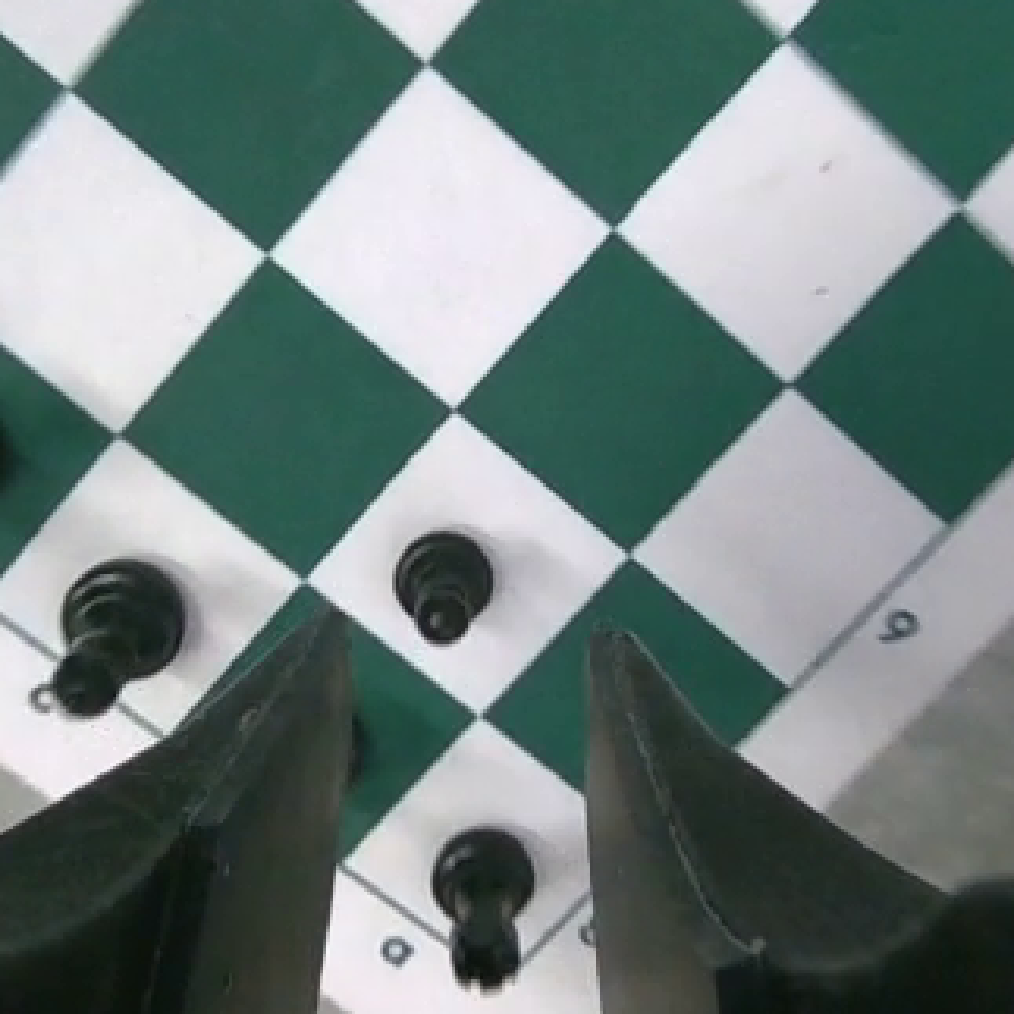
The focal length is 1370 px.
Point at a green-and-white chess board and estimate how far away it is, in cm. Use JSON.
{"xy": [660, 155], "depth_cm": 20.4}
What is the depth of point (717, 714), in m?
0.230
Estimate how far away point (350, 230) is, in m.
0.206
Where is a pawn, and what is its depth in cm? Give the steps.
Location: (485, 871)
Edge pixels: (473, 829), (504, 983)
Apparent span = sqrt((504 - 473)**2 + (983 - 829)**2) = 157 px
Actual span ~ 2.6 cm
Depth = focal length * actual span / apparent span = 1370 * 2.6 / 157 = 22.7 cm
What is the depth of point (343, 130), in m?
0.202
